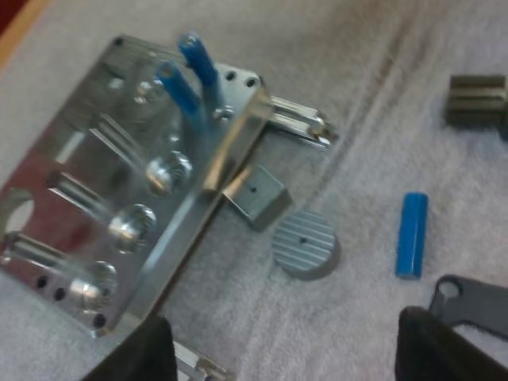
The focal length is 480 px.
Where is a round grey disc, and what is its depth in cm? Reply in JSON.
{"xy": [305, 246], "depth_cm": 36.5}
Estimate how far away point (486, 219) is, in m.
0.362
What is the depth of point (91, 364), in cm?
40.7
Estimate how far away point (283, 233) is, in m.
0.374
